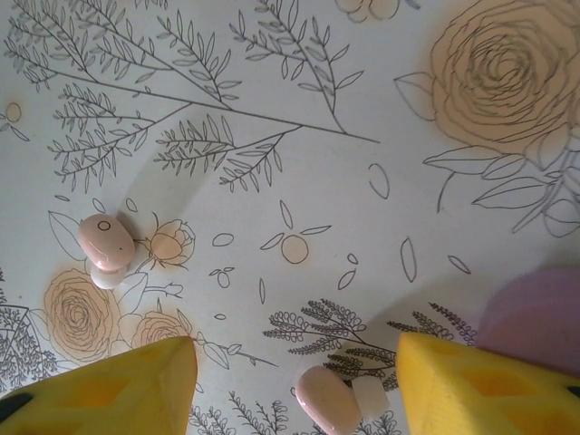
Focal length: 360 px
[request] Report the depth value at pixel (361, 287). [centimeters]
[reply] 10.9
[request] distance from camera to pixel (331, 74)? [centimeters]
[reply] 10.6
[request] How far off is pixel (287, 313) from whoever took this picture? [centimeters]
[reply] 11.7
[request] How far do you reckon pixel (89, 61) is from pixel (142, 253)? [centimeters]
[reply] 7.5
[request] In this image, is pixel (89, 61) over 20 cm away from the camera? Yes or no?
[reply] no
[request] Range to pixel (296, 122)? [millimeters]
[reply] 110
